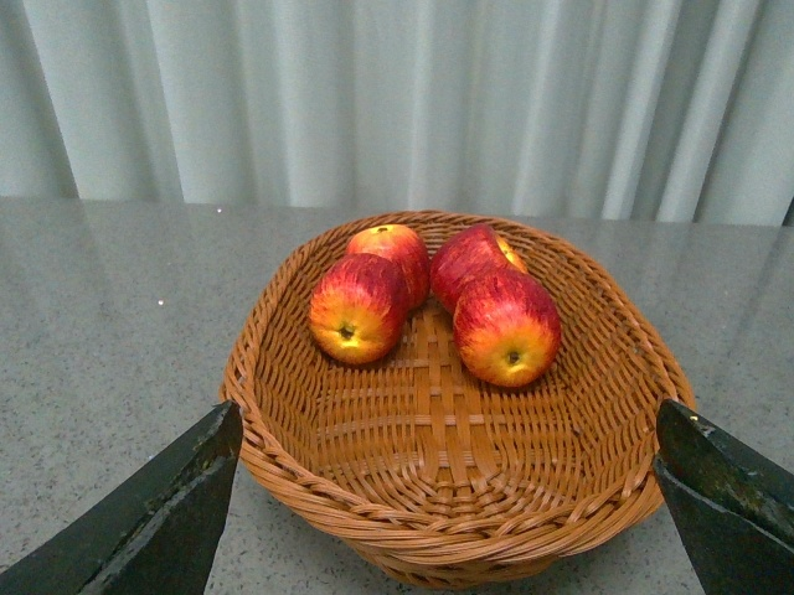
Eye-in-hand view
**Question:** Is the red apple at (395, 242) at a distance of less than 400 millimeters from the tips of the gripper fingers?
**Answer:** Yes.

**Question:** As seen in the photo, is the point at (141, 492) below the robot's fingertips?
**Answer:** Yes.

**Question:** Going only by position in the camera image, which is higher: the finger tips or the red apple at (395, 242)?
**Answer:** The red apple at (395, 242).

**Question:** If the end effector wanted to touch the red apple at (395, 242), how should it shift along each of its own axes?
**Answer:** 9 millimeters left, 72 millimeters down, 260 millimeters forward.

